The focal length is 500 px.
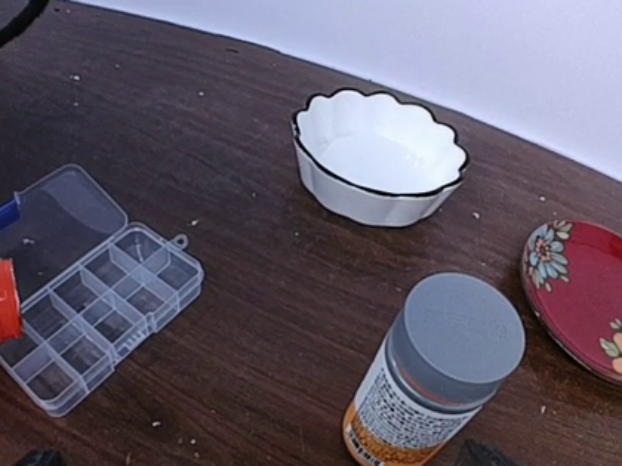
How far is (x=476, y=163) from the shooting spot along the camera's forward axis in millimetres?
460

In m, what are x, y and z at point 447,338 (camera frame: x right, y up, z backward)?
(0.051, -0.039, -0.179)

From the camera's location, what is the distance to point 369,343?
0.301 meters

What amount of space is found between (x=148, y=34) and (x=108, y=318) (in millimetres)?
423

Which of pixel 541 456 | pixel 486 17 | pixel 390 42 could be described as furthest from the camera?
pixel 390 42

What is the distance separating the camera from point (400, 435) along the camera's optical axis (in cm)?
20.5

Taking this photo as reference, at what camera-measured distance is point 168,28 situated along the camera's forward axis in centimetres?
57.9

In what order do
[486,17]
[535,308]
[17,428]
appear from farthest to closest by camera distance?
[486,17], [535,308], [17,428]

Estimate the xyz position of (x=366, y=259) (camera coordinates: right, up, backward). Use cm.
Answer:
(3.9, -1.9, -35.0)

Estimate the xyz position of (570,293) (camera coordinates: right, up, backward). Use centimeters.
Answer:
(19.8, -4.7, -34.7)

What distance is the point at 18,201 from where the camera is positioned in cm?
29.4

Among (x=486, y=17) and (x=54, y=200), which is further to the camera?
(x=486, y=17)

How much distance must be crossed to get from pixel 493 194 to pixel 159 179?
287 millimetres

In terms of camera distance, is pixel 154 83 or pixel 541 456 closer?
pixel 541 456

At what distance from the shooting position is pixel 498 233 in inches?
15.46

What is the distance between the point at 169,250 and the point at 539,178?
1.174 feet

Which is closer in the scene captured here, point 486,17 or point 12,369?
point 12,369

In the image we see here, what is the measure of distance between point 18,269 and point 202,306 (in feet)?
0.418

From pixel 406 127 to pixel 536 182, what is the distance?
145 mm

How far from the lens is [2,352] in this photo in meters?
0.247

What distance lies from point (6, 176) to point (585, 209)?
519 mm

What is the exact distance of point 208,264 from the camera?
0.325 m

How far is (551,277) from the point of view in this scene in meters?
0.356
